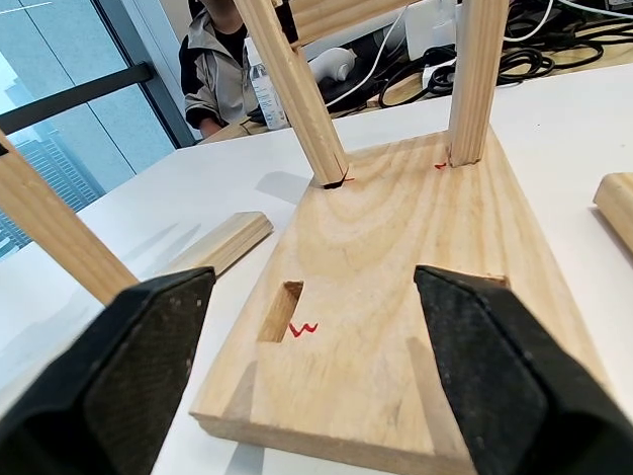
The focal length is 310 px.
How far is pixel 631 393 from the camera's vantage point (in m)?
0.098

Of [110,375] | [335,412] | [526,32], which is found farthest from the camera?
[526,32]

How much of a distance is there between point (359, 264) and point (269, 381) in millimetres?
69

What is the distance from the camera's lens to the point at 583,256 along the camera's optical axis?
0.482ft

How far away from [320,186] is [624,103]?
9.90 inches

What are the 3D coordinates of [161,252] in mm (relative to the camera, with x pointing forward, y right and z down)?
(295, -150, 15)

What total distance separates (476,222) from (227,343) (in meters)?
0.132

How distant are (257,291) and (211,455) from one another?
0.241 feet

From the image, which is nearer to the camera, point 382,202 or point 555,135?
point 382,202

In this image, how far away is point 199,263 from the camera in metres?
0.211

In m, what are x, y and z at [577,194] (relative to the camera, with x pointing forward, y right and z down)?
(0.182, 0.153, -0.025)

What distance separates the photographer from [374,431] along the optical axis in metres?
0.089

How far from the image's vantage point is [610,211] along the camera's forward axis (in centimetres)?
15.4

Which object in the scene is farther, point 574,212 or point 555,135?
point 555,135

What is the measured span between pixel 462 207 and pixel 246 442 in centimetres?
15.1

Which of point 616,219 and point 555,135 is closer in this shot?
point 616,219

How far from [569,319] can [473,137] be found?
0.126 m

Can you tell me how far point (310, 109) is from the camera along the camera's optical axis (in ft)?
0.697

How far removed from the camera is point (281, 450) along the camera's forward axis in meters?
0.113

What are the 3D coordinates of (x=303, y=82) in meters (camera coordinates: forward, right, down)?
(0.211, -0.008, -0.102)

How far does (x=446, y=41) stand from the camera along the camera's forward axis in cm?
47.8

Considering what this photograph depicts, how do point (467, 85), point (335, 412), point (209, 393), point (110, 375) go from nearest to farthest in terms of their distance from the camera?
point (110, 375), point (335, 412), point (209, 393), point (467, 85)

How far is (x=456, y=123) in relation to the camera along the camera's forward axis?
0.192m
